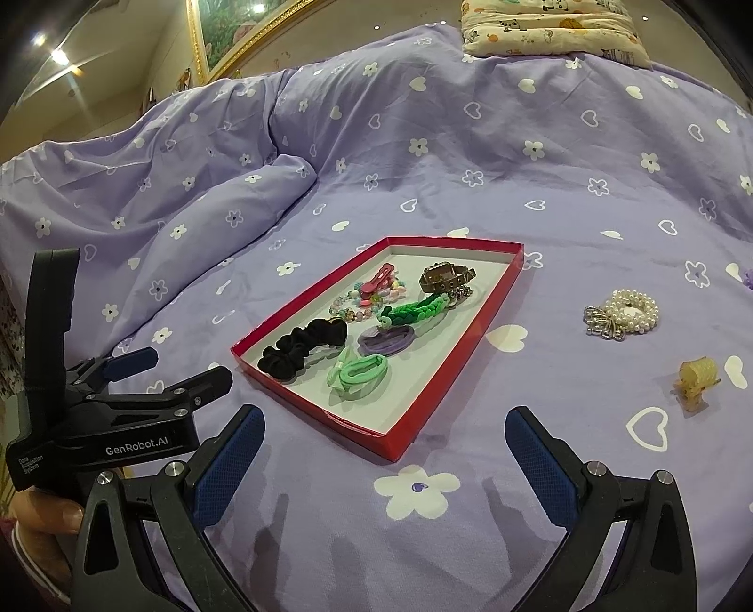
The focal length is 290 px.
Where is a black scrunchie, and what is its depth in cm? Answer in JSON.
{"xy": [281, 362], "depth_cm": 24.8}
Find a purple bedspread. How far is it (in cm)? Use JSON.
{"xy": [207, 213], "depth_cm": 56.0}
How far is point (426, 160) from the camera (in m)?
0.529
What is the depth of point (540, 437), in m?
0.084
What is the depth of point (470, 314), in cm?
26.7
